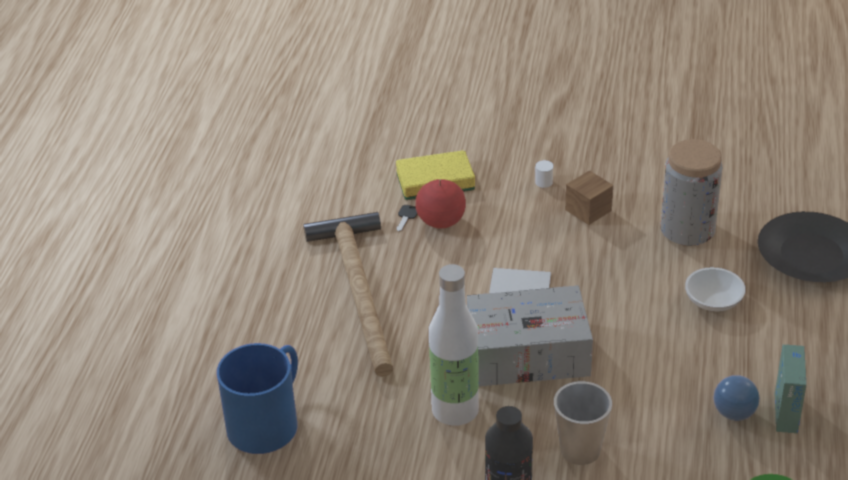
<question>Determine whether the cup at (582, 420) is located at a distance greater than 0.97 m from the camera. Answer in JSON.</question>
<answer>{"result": true}</answer>
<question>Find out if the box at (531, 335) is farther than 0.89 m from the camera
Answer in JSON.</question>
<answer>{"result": true}</answer>
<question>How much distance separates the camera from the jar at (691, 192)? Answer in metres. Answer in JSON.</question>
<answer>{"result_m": 2.1}</answer>
